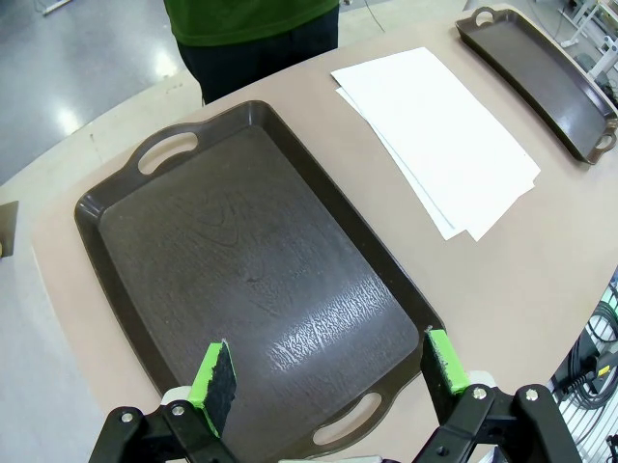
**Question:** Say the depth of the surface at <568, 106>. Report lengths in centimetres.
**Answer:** About 55.2 centimetres.

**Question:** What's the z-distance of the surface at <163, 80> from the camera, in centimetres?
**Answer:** About 154.4 centimetres.

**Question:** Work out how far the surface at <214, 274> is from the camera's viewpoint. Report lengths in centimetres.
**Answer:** About 37.6 centimetres.

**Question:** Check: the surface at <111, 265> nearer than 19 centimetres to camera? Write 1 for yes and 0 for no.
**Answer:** 0

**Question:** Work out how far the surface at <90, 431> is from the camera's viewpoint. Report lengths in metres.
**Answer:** About 0.997 metres.

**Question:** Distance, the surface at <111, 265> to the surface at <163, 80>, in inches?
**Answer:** About 59.8 inches.

